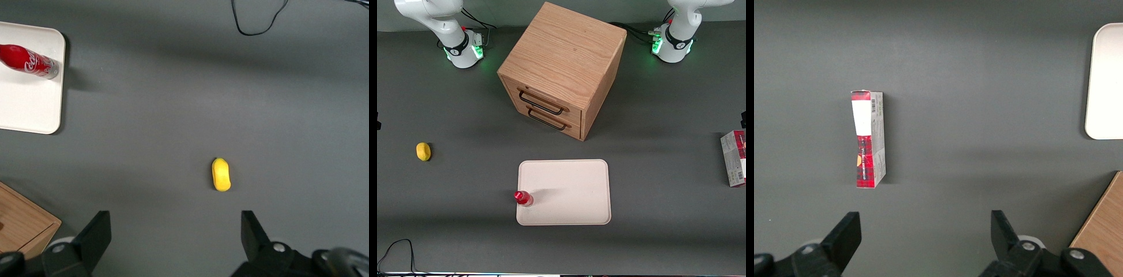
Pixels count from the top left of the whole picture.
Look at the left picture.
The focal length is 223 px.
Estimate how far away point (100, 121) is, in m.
0.589
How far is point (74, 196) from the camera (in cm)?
60.7
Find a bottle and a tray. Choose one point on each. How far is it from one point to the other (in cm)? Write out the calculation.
Bottle: pixel (27, 60), depth: about 46.7 cm
Tray: pixel (28, 103), depth: about 57.8 cm
Difference in the image plane: about 10.9 cm
Depth difference = 57.8 - 46.7 = 11.1 cm
Straight-line distance = sqrt(difference in the image plane^2 + depth difference^2) = sqrt(10.9^2 + 11.1^2) = 15.6 cm
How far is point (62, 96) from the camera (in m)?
0.580
